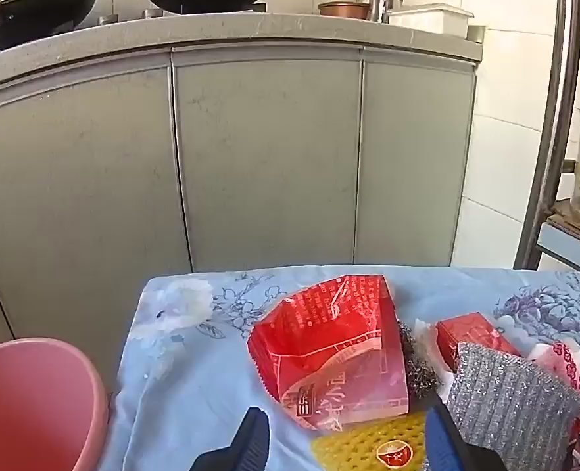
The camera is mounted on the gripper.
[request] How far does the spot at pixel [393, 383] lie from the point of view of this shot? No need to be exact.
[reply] Around 204 mm.
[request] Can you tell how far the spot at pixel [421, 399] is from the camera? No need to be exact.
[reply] Around 220 mm.
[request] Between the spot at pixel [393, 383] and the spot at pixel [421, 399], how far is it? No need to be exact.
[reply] Around 33 mm.
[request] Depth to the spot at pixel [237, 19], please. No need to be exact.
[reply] Around 647 mm.
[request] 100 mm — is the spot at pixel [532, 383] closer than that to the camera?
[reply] No.
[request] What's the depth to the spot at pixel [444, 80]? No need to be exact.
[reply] Around 920 mm.
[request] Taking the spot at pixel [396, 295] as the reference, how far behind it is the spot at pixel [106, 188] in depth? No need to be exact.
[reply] Around 314 mm.
